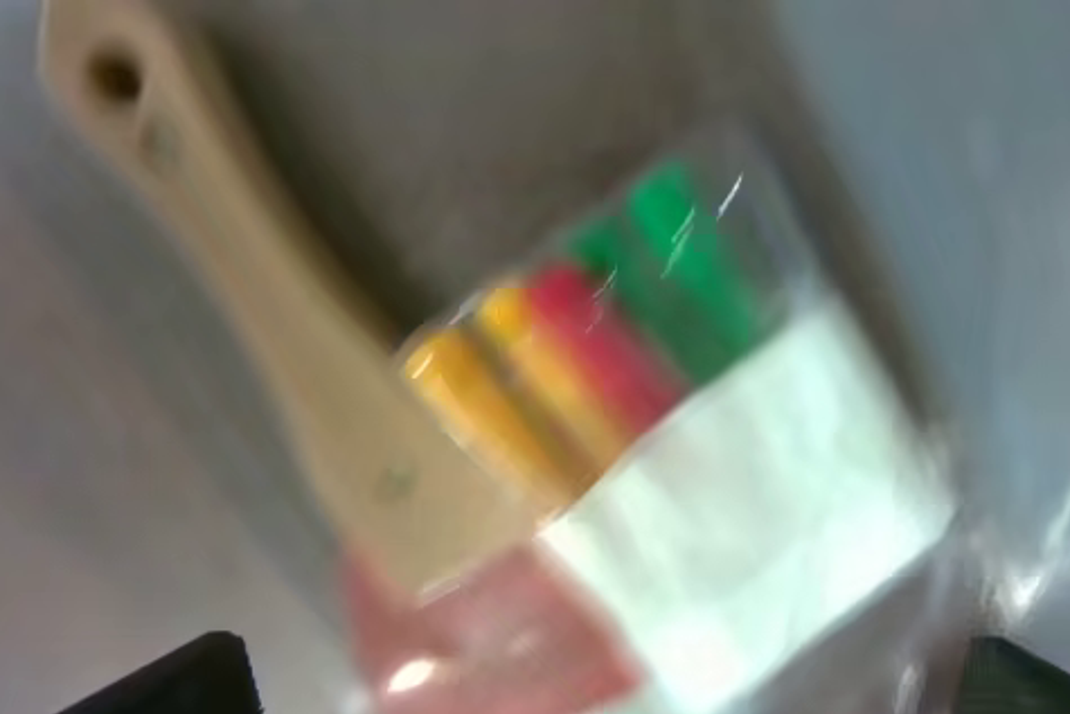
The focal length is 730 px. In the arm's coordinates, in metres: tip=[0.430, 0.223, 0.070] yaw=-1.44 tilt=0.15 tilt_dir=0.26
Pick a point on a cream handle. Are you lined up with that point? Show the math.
Cream handle: at (120, 77)
Going straight down, the gripper lands at: (604, 466)
Offset right in the image ≈ -0.086 m
Offset up in the image ≈ 0.080 m
Image right, in the arm's axes = (cos(yaw), sin(yaw)) = (cos(-1.44), sin(-1.44)) = (0.130, -0.991)
Image up, in the arm's axes = (-sin(yaw), cos(yaw)) = (0.991, 0.130)
Move = offset right · image right + offset up · image up = -0.086 · (0.130, -0.991) + 0.080 · (0.991, 0.130) = (0.068, 0.096) m
Goal = tip + move = (0.430, 0.223) + (0.068, 0.096) = (0.498, 0.319) m
Length of the move = √(0.068² + 0.096²) = 0.118 m
Lined up (within 0.02 m)? 0.118 ≥ 0.02, so no
